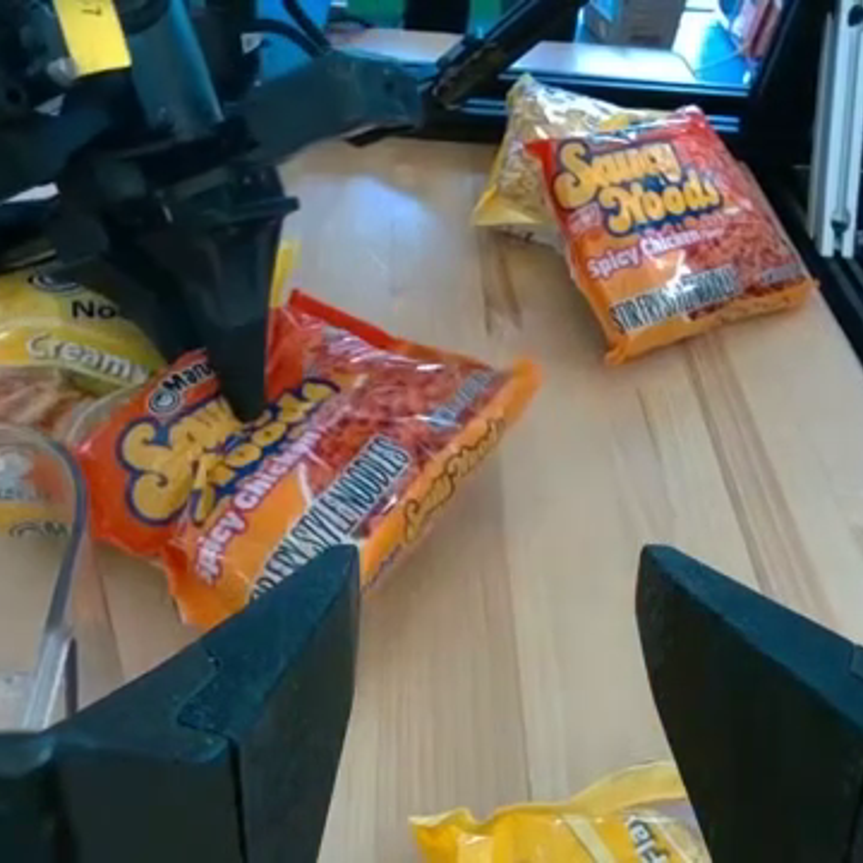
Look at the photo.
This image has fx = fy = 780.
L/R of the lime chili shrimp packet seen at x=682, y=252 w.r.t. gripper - Right.
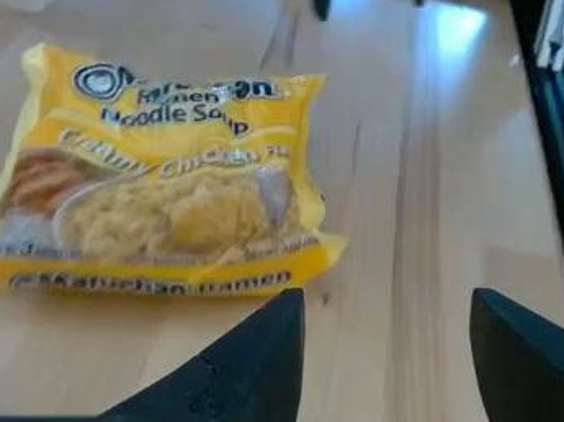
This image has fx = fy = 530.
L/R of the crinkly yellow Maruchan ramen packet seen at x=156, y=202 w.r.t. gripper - Left.
